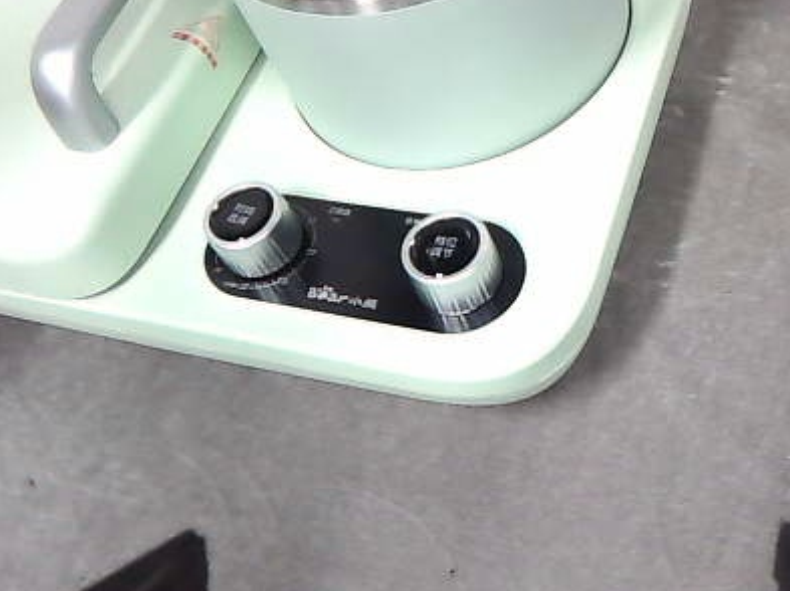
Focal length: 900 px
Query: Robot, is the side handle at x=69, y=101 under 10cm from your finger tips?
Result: nope
